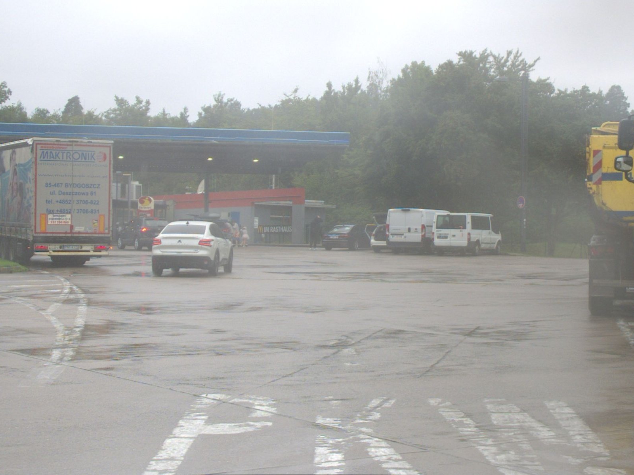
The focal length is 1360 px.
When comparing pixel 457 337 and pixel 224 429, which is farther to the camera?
pixel 457 337

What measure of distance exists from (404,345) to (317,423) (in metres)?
6.41

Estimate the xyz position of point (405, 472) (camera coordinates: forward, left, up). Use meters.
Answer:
(8.13, -0.53, -1.40)

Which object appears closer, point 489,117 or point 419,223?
point 419,223

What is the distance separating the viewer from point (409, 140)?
74.1 meters

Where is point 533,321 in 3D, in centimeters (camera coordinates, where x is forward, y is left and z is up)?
(2109, -336, -130)

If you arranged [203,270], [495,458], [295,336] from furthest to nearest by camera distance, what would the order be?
1. [203,270]
2. [295,336]
3. [495,458]

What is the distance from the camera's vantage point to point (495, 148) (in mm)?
71149

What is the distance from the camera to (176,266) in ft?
118

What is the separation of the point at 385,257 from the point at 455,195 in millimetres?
9054

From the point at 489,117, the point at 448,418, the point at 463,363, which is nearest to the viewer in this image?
the point at 448,418

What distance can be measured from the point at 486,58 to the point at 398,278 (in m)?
42.3

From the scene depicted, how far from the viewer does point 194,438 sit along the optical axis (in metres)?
9.31

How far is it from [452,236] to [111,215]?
23.8 meters

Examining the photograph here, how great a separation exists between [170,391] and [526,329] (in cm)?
870

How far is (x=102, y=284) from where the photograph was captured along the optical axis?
1668 inches

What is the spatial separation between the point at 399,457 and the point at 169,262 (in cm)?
2779

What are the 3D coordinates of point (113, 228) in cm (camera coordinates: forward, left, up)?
(4265, 641, 28)

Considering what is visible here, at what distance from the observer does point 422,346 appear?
16.2 m

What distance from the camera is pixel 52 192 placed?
1644 inches

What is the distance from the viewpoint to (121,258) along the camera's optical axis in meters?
42.5

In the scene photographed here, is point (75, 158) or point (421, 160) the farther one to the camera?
point (421, 160)

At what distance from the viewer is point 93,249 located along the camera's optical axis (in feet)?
139
